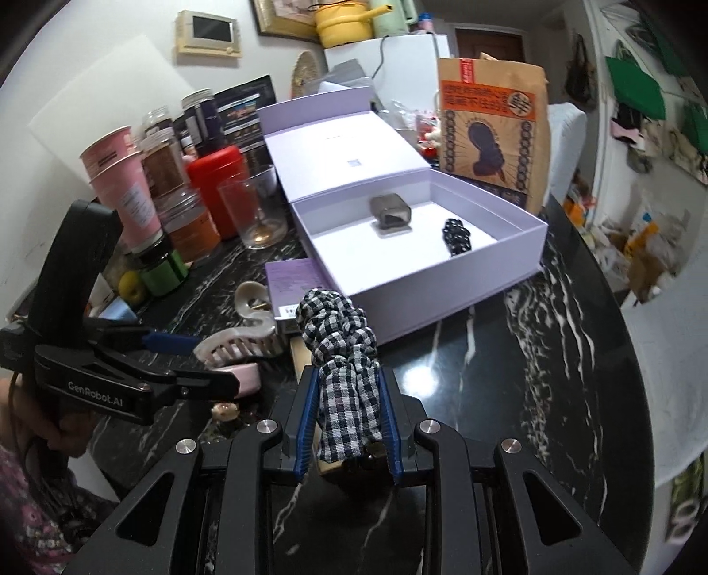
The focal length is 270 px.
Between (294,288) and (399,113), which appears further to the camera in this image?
(399,113)

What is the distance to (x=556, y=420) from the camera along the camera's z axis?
0.136 metres

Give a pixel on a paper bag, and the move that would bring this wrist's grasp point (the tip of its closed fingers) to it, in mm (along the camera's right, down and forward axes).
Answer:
[491,133], offset (190, -262, 147)

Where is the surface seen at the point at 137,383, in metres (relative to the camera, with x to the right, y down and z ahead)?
(-0.099, 0.038, 0.095)

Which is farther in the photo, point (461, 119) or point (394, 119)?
point (394, 119)

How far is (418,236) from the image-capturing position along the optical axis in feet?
1.074

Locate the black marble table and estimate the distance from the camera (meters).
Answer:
[509,376], 0.173 meters

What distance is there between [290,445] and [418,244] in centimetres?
28.6

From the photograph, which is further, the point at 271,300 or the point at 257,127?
the point at 257,127

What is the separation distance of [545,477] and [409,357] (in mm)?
158

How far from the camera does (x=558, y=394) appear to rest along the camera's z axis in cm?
14.9

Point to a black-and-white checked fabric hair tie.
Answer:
(341, 341)

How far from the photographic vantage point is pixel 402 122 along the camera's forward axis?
495mm

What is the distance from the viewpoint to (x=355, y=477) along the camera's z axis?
14.4cm

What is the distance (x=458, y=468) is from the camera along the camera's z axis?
0.189ft

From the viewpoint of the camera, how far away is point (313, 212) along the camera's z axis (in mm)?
357

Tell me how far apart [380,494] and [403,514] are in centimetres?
1.9

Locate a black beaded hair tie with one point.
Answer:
(456, 235)

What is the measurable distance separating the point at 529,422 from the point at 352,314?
144 mm

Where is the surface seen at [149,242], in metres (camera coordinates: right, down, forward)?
(-0.280, -0.084, 0.303)

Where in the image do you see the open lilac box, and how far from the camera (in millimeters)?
(447, 274), 199 millimeters

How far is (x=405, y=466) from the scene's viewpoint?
0.065m

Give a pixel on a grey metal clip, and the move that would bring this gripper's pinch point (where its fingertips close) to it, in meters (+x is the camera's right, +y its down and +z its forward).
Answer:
(392, 212), offset (0.054, -0.148, 0.197)
